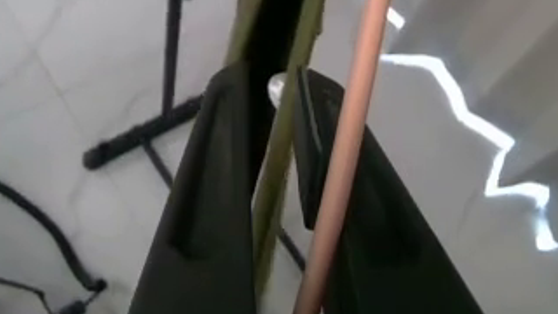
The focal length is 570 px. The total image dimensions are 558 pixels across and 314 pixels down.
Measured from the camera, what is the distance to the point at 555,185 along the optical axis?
1299mm

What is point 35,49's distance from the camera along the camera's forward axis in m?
1.244

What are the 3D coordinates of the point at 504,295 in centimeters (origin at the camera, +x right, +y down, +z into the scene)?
(46.7, 28.5, 125.4)

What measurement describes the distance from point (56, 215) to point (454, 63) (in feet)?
3.217

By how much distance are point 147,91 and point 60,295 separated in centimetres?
47.3

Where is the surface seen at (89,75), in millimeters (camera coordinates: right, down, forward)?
(-434, -186, 1248)

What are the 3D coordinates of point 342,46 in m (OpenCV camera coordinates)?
(0.158, -0.281, 1.420)

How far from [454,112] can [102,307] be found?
921mm

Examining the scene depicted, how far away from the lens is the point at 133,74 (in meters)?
1.273

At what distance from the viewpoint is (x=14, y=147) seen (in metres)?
1.147

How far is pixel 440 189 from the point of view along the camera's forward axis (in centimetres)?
132.1

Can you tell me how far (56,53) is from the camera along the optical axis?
49.24 inches

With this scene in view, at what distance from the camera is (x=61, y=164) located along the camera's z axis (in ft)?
3.796

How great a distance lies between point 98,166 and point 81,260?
0.647 feet

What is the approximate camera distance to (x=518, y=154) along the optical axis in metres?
1.330

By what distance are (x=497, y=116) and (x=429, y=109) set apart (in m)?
0.151

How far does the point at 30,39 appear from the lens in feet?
4.102
